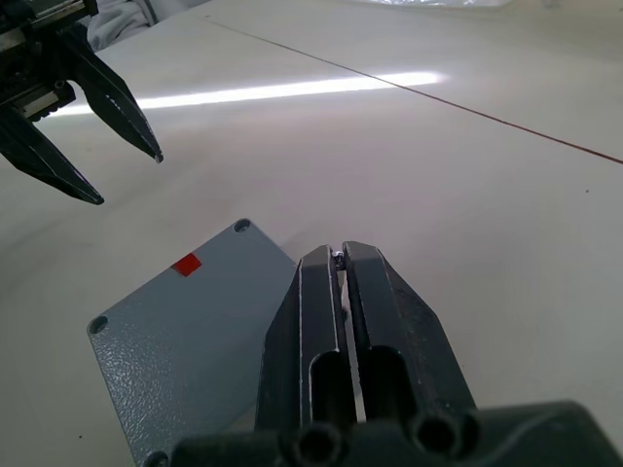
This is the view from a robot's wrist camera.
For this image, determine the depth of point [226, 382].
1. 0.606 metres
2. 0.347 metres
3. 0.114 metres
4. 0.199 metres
3. 0.114 metres
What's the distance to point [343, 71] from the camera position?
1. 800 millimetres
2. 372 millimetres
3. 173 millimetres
2. 372 millimetres
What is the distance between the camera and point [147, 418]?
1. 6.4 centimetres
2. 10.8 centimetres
2. 10.8 centimetres
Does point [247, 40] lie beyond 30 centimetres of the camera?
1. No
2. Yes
2. Yes
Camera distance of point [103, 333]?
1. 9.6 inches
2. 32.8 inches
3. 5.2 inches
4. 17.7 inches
3. 5.2 inches
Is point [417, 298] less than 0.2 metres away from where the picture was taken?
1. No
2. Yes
2. Yes
